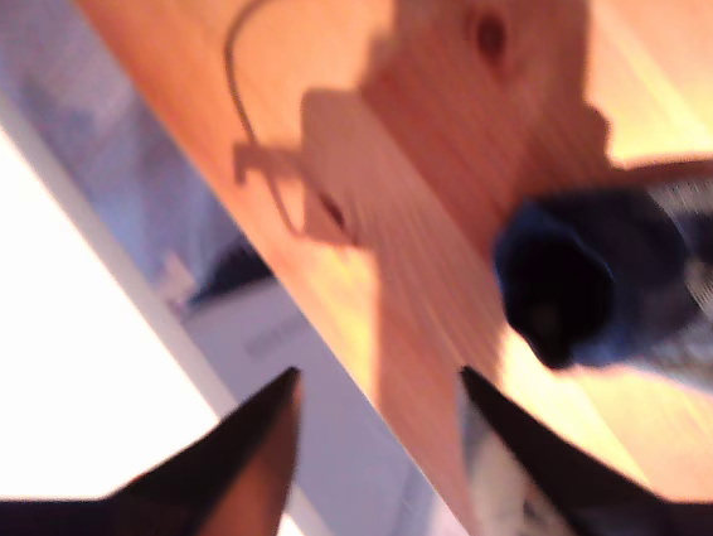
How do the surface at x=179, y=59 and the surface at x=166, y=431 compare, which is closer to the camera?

surface at x=179, y=59

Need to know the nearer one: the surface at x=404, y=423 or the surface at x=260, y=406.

surface at x=260, y=406

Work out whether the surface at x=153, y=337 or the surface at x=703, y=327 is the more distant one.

surface at x=153, y=337

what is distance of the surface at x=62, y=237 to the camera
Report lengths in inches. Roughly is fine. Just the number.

12

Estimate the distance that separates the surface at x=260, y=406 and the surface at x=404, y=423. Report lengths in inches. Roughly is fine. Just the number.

7

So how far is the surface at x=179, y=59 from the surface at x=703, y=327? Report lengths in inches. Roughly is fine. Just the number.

10

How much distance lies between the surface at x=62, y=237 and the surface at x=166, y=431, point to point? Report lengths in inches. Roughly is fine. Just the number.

5

